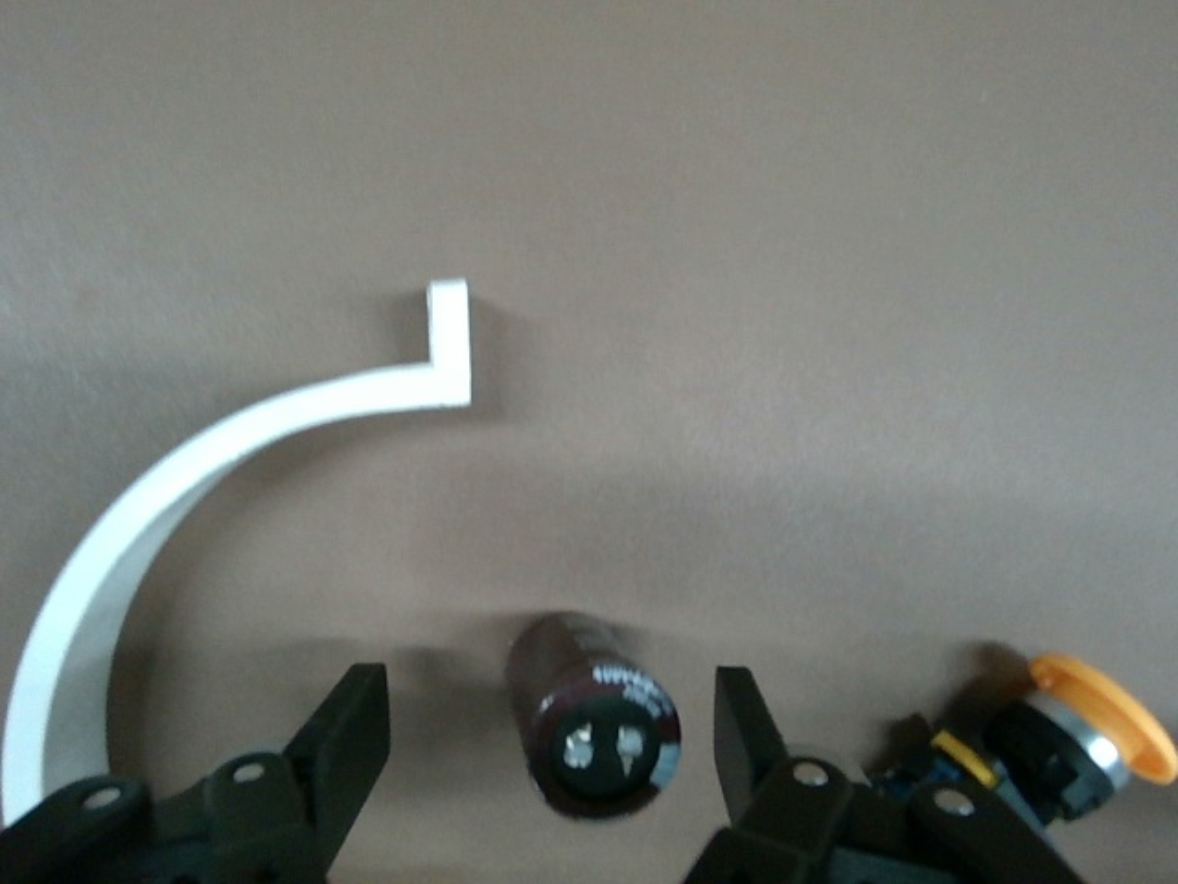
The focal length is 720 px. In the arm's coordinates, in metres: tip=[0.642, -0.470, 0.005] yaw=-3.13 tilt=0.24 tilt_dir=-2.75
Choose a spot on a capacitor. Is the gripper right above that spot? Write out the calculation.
Capacitor: at (595, 719)
Going straight down, the gripper lands at: (550, 719)
Gap right in the picture ≈ 0.003 m
Gap up in the picture ≈ 0.013 m
Picture right, in the arm's axes = (cos(yaw), sin(yaw)) = (cos(-3.13), sin(-3.13)) = (-1.000, -0.012)
Picture up, in the arm's axes = (-sin(yaw), cos(yaw)) = (0.012, -1.000)
Move = gap right × picture right + gap up × picture up = 0.003 × (-1.000, -0.012) + 0.013 × (0.012, -1.000) = (-0.003, -0.013) m
New position = tip + move = (0.642, -0.470) + (-0.003, -0.013) = (0.639, -0.483) m
Length of the move = √((-0.003)² + (-0.013)²) = 0.013 m
Lined up (within 0.02 m)? 0.013 < 0.02, so yes
